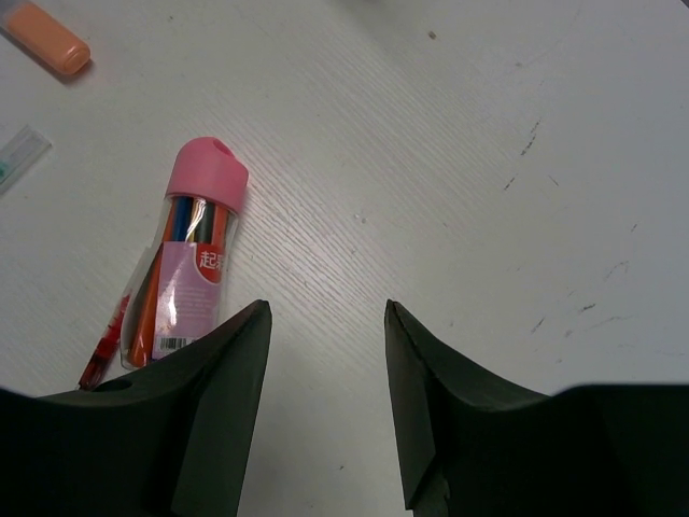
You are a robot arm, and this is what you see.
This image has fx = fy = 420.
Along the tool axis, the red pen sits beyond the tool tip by 30 mm.
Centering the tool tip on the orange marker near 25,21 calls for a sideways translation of 183 mm left.
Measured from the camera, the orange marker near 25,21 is 246 mm away.
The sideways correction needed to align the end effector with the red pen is 129 mm left.
